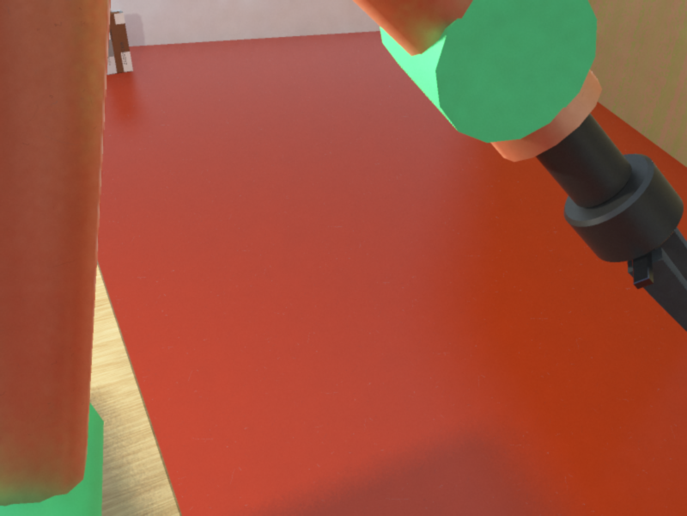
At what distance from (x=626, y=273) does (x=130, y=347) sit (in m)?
1.46

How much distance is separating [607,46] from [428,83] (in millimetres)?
2960

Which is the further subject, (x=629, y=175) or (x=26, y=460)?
(x=629, y=175)

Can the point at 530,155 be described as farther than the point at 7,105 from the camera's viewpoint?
Yes

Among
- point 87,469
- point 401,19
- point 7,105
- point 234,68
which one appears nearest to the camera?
point 7,105

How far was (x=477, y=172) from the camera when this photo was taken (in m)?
2.52

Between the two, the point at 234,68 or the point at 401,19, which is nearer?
the point at 401,19

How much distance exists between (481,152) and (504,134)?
2352 millimetres

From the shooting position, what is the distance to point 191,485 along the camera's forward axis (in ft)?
4.64

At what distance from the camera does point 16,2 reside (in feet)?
0.69

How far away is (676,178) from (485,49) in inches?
98.31

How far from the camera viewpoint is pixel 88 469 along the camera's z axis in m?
0.39

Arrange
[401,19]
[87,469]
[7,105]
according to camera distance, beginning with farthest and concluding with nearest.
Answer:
[87,469] > [401,19] > [7,105]

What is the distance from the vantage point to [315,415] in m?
1.57

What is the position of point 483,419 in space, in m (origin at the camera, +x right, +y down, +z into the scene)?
(0.329, 0.379, 1.578)

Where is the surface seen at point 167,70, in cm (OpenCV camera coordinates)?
(-85.2, -91.0, 324.8)

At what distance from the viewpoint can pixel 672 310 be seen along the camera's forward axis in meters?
0.44

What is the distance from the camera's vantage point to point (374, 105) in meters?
2.98

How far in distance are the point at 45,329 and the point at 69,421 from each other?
68 mm

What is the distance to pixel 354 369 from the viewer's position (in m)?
1.70

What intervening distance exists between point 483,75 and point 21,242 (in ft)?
0.76

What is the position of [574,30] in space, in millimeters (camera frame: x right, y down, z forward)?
(118, -116, 343)

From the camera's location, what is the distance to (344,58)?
344.1 centimetres
